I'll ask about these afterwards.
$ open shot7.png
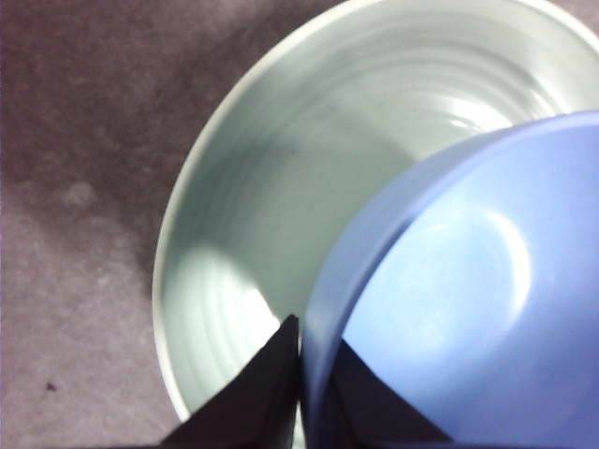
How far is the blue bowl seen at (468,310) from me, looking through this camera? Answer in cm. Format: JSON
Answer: {"answer_cm": 16.7}
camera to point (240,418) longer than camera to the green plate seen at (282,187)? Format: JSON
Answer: {"answer": false}
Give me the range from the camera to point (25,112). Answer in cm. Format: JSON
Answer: {"answer_cm": 12.8}
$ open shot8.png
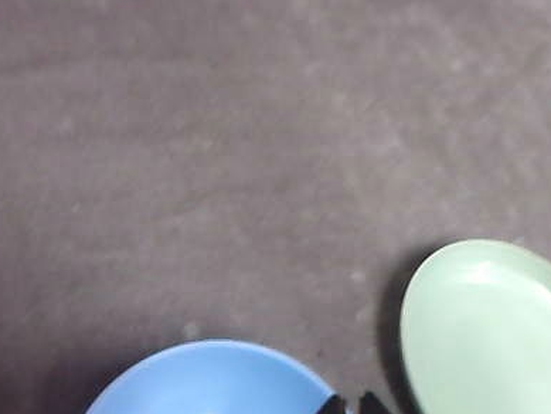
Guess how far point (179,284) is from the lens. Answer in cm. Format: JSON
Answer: {"answer_cm": 38.4}
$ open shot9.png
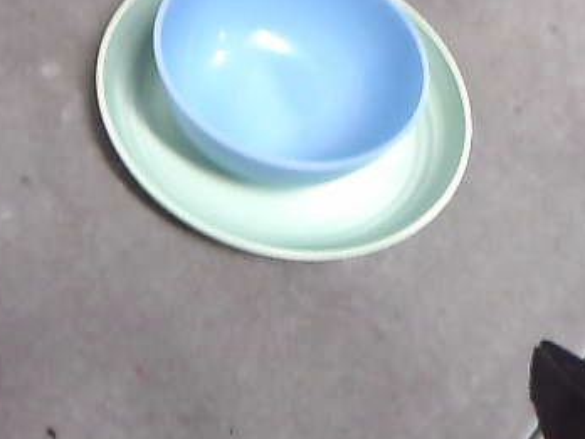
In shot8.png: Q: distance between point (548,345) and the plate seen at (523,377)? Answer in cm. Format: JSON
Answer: {"answer_cm": 4.2}
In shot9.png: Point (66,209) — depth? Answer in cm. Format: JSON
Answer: {"answer_cm": 36.3}
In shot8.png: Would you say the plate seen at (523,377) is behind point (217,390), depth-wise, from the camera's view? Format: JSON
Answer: {"answer": true}
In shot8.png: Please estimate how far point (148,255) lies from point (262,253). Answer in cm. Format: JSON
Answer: {"answer_cm": 7.2}
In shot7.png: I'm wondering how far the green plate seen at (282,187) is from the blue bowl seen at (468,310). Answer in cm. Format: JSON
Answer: {"answer_cm": 8.8}
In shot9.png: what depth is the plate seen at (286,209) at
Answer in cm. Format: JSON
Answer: {"answer_cm": 38.7}
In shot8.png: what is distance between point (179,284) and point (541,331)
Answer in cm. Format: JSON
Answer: {"answer_cm": 27.0}
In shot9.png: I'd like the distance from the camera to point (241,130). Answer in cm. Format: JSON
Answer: {"answer_cm": 40.3}
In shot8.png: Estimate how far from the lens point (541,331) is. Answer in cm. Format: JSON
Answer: {"answer_cm": 45.9}
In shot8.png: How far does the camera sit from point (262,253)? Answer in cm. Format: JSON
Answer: {"answer_cm": 41.7}
